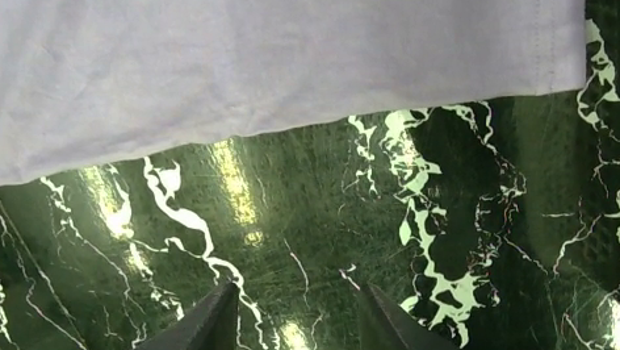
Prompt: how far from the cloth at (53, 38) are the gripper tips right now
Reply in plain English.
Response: The gap from the gripper tips to the cloth at (53, 38) is around 20.5 centimeters.

